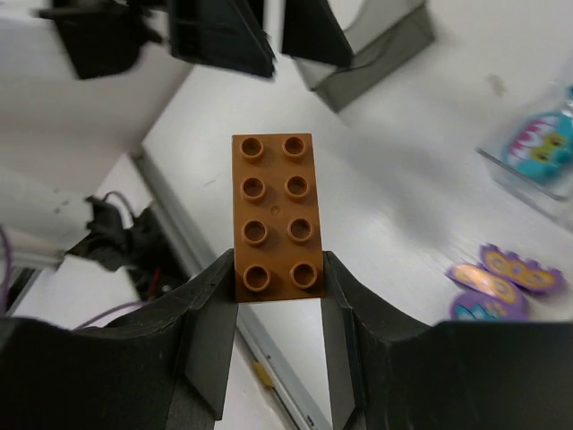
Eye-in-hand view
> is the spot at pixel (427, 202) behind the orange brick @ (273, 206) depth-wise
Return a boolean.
True
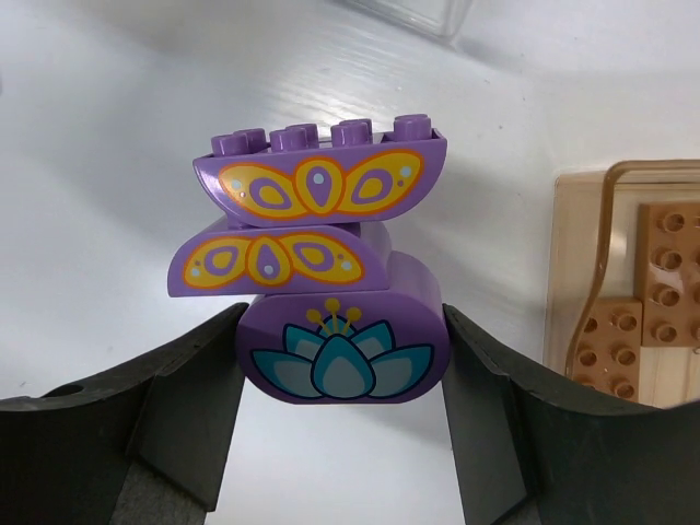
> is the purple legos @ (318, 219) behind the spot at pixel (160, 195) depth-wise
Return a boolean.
False
